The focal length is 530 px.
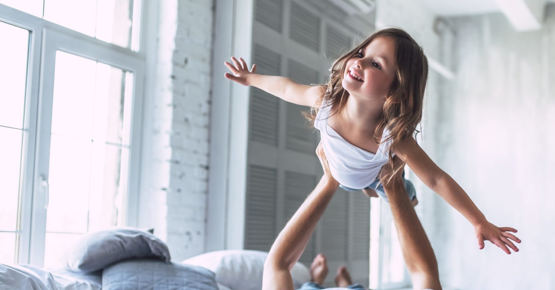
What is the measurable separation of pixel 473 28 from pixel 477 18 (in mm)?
106

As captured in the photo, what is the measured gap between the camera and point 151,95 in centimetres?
312

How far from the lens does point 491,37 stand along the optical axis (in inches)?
211

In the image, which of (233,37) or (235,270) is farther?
(233,37)

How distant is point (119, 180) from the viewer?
2.96 metres

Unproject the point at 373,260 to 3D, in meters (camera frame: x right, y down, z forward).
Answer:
(0.87, 1.04, 4.84)

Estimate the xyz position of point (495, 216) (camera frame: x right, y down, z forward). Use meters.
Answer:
(2.07, 0.68, 5.07)

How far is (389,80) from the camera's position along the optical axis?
151 cm

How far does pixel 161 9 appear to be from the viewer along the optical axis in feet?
10.4

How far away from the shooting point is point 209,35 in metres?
3.33

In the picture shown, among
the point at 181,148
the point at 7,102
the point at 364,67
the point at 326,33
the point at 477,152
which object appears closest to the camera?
the point at 364,67

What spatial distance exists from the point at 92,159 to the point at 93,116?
23 cm

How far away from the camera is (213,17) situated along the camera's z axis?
11.1 feet

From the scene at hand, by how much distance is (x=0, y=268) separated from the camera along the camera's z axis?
1633mm

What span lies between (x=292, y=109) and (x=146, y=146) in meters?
0.96

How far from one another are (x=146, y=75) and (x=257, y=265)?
1319mm

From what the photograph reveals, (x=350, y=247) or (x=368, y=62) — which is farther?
(x=350, y=247)

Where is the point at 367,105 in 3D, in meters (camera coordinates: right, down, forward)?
(0.26, -0.11, 1.56)

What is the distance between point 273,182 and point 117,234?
1313 millimetres

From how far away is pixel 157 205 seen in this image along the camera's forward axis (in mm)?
3019

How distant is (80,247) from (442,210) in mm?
4279

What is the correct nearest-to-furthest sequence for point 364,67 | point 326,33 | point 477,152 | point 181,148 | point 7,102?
point 364,67 → point 7,102 → point 181,148 → point 326,33 → point 477,152

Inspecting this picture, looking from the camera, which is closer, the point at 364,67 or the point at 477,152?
the point at 364,67
